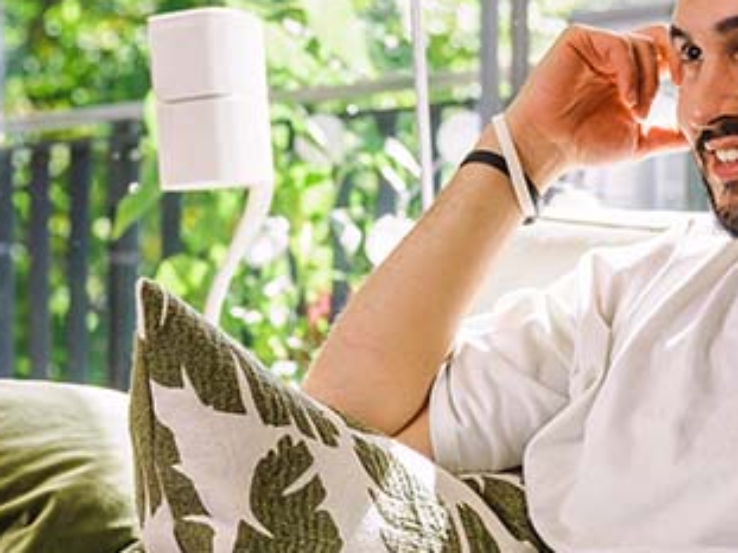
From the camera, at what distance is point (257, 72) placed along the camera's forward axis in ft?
10.3

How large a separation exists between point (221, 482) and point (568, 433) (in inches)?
11.2

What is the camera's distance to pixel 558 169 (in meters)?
2.31

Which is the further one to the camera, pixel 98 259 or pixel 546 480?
pixel 98 259

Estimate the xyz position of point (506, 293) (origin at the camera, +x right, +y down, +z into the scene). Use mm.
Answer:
(130, 16, 2425)

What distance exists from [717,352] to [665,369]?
0.04 meters

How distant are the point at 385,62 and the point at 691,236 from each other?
2.65 meters

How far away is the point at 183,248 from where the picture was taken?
4.48 meters

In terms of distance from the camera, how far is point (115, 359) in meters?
4.53

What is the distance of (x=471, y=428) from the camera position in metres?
2.15

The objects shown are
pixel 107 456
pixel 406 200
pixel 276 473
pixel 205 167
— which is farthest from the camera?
pixel 406 200

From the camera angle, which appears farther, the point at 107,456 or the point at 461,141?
the point at 461,141

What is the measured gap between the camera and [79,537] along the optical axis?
7.45 ft

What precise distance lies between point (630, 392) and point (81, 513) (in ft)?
1.78

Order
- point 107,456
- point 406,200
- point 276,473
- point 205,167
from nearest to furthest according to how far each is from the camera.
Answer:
point 276,473
point 107,456
point 205,167
point 406,200

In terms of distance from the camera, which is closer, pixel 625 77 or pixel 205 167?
pixel 625 77

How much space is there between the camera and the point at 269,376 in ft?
6.72

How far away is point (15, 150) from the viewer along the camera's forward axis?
4.57m

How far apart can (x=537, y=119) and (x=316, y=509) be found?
0.47 metres

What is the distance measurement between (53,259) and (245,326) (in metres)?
0.36

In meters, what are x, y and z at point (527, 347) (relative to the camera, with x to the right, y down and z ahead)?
(0.13, 0.06, 2.16)

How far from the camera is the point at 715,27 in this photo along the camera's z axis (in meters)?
2.05

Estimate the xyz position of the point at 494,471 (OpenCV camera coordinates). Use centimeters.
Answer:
(11, 16, 217)
